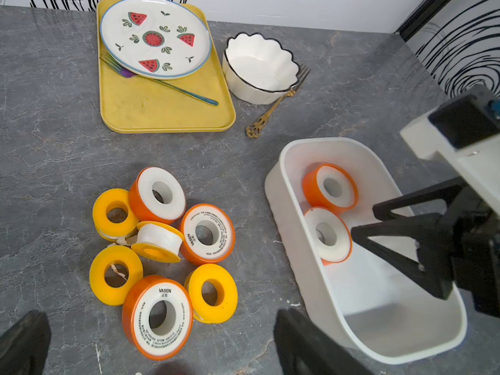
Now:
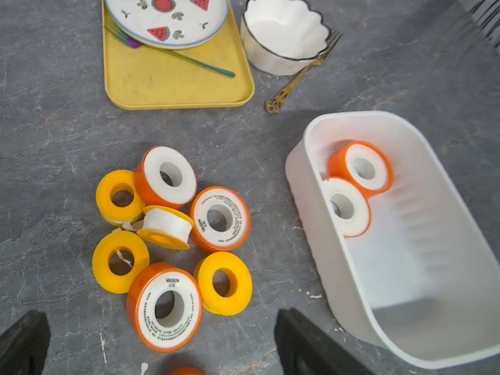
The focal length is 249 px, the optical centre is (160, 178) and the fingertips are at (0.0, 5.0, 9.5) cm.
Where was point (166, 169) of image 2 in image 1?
[157, 188]
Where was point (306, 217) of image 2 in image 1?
[284, 231]
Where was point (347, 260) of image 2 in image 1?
[321, 271]
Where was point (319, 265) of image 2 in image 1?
[297, 275]
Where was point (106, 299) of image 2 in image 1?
[101, 311]
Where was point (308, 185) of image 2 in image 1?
[285, 202]
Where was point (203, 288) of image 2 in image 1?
[193, 298]
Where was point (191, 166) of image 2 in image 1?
[180, 185]
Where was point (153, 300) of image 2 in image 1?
[147, 309]
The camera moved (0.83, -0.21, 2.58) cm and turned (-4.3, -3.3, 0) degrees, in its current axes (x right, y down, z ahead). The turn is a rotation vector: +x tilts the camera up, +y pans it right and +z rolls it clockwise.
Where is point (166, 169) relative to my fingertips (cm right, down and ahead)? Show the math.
Match in image 1: (157, 188)
Lens distortion: small
Corrected for the turn = (157, 188) rotated by (4.3, 3.3, 0) degrees = (171, 169)
Disparity in x = 171 - 166 = 5 px, too small to triangulate
Estimated depth ~ 29.5 cm
Right of the camera = (x - centre x) * depth / focal length = (166 - 160) * 29.5 / 249 = 0.7 cm
Down from the camera = (y - centre y) * depth / focal length = (169 - 178) * 29.5 / 249 = -1.1 cm
Offset = (right, down, depth) - fingertips = (0.7, -1.1, 29.5) - (0.0, 5.0, 9.5) = (0.7, -6.1, 20.0) cm
Is that point where the fingertips would close? no
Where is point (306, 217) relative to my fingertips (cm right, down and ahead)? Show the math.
Match in image 1: (284, 231)
Lens distortion: small
Corrected for the turn = (284, 231) rotated by (4.3, 3.3, 0) degrees = (301, 213)
Disparity in x = 301 - 306 = -5 px, too small to triangulate
Estimated depth ~ 29.8 cm
Right of the camera ~ 17.4 cm
Down from the camera ~ 4.3 cm
Offset = (right, down, depth) - fingertips = (17.4, 4.3, 29.8) - (0.0, 5.0, 9.5) = (17.4, -0.7, 20.3) cm
Is that point where the fingertips would close? no
